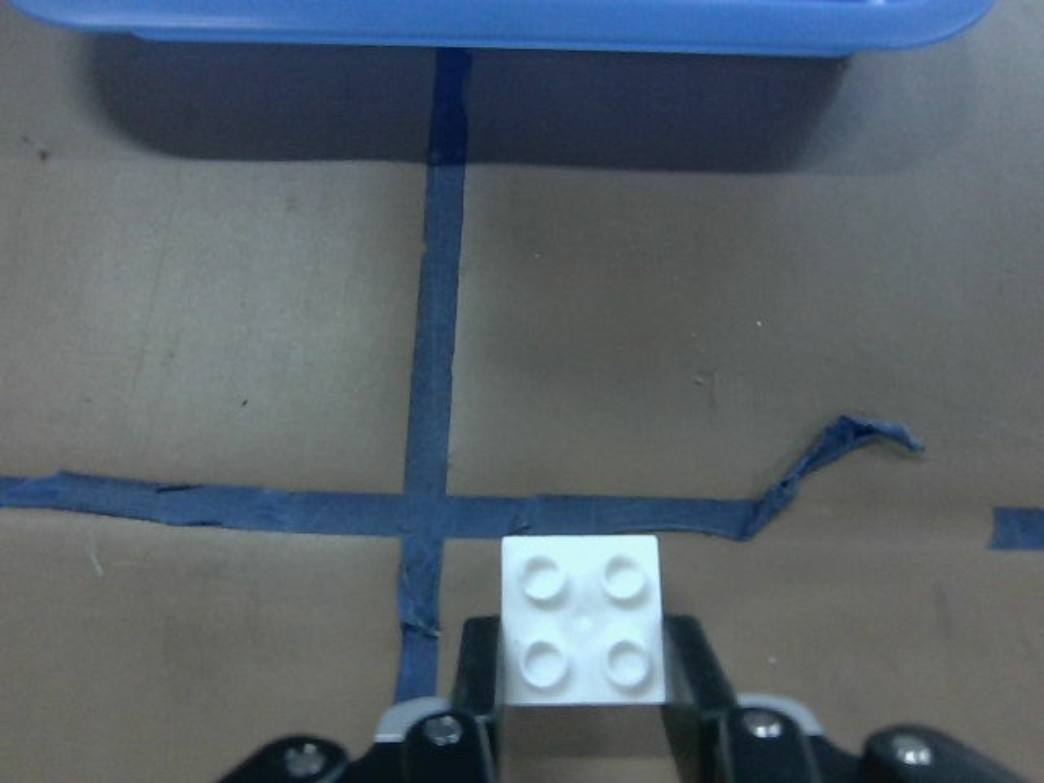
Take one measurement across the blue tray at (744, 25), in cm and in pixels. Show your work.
Real size: about 21.7 cm
Edge pixels: (70, 27), (966, 27)
Size in the image = 966 - 70 = 896 px
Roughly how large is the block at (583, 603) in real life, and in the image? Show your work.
Real size: about 3.2 cm
Edge pixels: (583, 537), (583, 703)
Size in the image = 703 - 537 = 166 px
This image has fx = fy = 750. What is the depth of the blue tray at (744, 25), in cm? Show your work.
Depth = focal length * real size / size in the image = 750 * 21.7 / 896 = 18.2 cm
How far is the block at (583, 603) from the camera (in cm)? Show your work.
Depth = focal length * real size / size in the image = 750 * 3.2 / 166 = 14.5 cm
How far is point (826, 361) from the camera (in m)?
0.192
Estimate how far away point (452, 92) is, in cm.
21.4
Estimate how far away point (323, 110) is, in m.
0.211
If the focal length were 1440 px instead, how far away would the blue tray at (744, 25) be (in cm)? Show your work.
Depth = focal length * real size / size in the image = 1440 * 21.7 / 896 = 34.9 cm
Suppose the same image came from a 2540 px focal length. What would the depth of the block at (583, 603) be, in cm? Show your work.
Depth = focal length * real size / size in the image = 2540 * 3.2 / 166 = 49.0 cm
